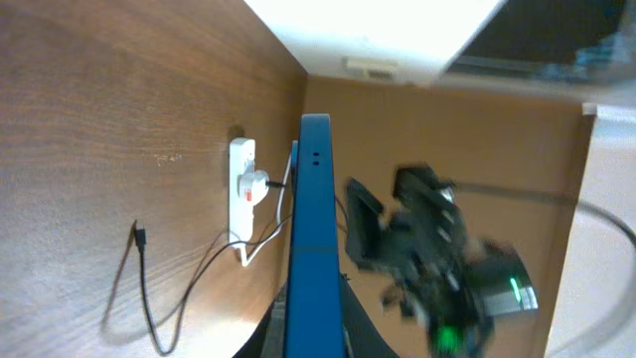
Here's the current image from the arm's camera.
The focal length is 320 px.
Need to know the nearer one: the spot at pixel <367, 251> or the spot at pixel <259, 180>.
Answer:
spot at pixel <367, 251>
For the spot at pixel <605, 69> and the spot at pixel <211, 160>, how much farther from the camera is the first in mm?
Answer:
208
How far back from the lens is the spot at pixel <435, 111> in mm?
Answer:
913
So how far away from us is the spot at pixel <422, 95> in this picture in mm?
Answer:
920
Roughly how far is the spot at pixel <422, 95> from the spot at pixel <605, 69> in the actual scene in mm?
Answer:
398
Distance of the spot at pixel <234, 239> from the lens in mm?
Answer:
605
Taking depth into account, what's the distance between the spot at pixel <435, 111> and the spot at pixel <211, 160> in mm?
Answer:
670
